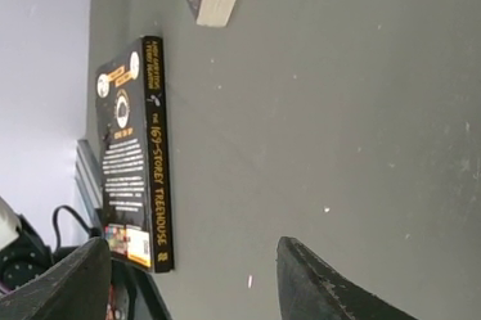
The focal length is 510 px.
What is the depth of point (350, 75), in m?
0.204
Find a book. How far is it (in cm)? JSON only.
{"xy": [130, 85], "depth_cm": 44.6}
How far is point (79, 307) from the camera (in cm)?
10.9
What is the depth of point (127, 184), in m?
0.466
